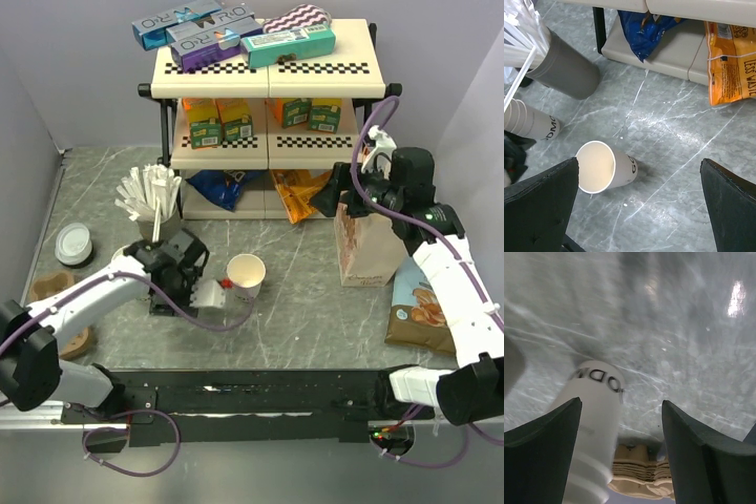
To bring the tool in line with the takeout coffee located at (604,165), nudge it left.
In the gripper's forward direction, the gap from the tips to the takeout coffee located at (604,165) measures 13.8 cm.
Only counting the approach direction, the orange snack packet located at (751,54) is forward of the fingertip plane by 24.8 cm.
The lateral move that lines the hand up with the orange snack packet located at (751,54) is 17.1 cm to the right.
